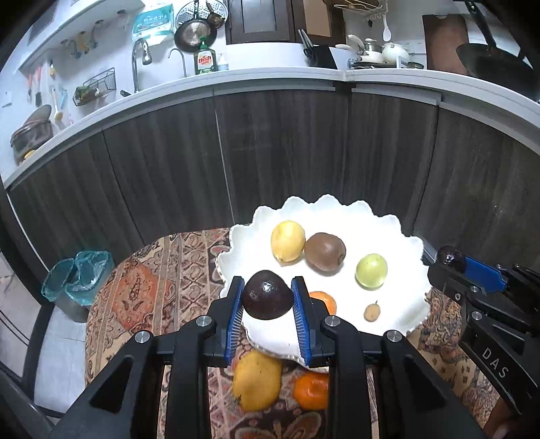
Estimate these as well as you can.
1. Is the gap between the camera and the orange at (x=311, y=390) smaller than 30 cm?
yes
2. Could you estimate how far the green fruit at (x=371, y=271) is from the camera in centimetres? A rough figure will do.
25 cm
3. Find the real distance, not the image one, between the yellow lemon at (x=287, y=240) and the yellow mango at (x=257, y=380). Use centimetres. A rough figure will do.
19 cm
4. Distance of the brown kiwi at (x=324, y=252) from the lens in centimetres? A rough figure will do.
27 cm
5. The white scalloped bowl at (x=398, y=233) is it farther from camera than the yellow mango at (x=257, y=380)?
yes
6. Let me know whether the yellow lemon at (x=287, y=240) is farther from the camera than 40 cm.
no
